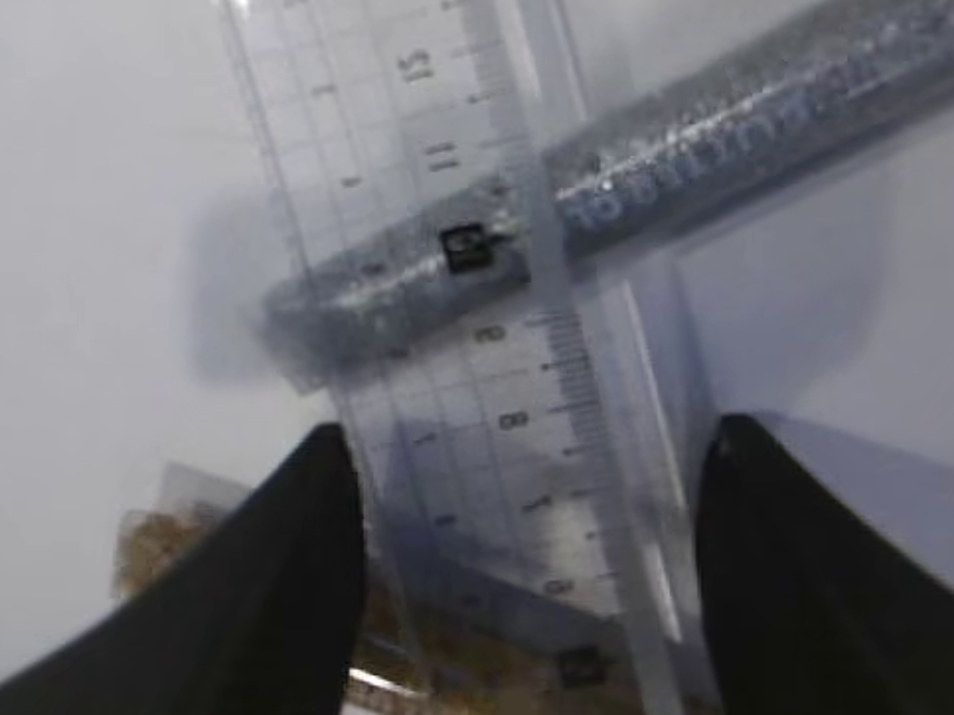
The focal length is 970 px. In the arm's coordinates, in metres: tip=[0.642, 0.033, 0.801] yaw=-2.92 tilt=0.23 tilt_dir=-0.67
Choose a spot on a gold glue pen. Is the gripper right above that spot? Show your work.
Gold glue pen: pixel (396, 660)
Going straight down, the gripper lands at: (526, 449)
Error right in the picture ≈ -0.015 m
Error up in the picture ≈ -0.024 m
Picture right, in the arm's axes = (cos(yaw), sin(yaw)) = (cos(-2.92), sin(-2.92)) = (-0.976, -0.220)
Picture up, in the arm's axes = (-sin(yaw), cos(yaw)) = (0.220, -0.976)
Move = error right × picture right + error up × picture up = -0.015 × (-0.976, -0.220) + (-0.024) × (0.220, -0.976) = (0.009, 0.027) m
Target = tip + move = (0.642, 0.033) + (0.009, 0.027) = (0.651, 0.060) m
Length of the move = √(0.009² + 0.027²) = 0.028 m
Lined up (within 0.02 m)? 0.028 ≥ 0.02, so no
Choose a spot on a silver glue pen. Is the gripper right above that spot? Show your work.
Silver glue pen: pixel (789, 85)
Going straight down, the gripper lands at: (526, 449)
Error right in the picture ≈ 0.028 m
Error up in the picture ≈ 0.046 m
Picture right, in the arm's axes = (cos(yaw), sin(yaw)) = (cos(-2.92), sin(-2.92)) = (-0.976, -0.220)
Picture up, in the arm's axes = (-sin(yaw), cos(yaw)) = (0.220, -0.976)
Move = error right × picture right + error up × picture up = 0.028 × (-0.976, -0.220) + 0.046 × (0.220, -0.976) = (-0.017, -0.051) m
Target = tip + move = (0.642, 0.033) + (-0.017, -0.051) = (0.625, -0.018) m
Length of the move = √((-0.017)² + (-0.051)²) = 0.054 m
Lined up (within 0.02 m)? 0.054 ≥ 0.02, so no
